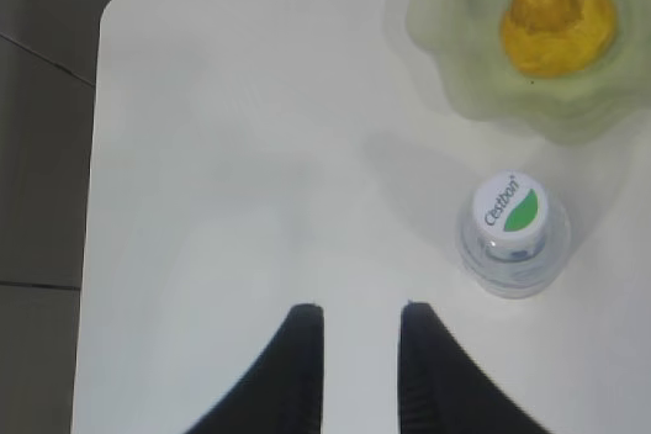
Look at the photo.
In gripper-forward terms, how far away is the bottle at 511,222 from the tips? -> 5.3 inches
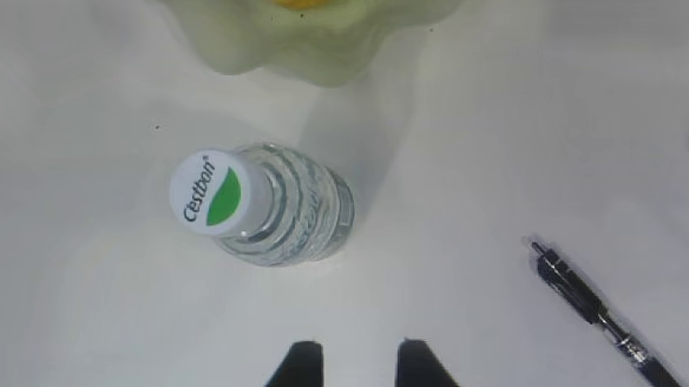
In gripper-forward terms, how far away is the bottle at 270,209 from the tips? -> 4.2 inches
